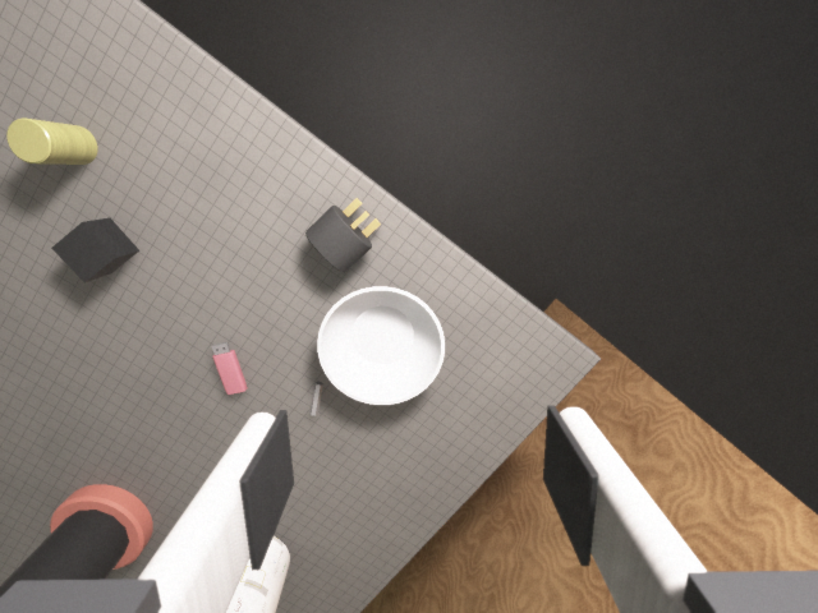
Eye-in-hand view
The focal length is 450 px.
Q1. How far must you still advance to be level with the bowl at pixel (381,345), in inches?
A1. 11.1 in more.

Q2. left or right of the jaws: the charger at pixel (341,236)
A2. I'm going with left.

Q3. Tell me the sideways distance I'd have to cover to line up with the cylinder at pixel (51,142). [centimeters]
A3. Looks like 24.8 cm to the left.

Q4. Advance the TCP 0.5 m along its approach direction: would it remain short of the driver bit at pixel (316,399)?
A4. No.

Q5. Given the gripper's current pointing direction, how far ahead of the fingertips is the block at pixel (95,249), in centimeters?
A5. Approx. 24.6 cm.

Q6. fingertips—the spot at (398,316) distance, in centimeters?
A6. I'd put it at 28.7 cm.

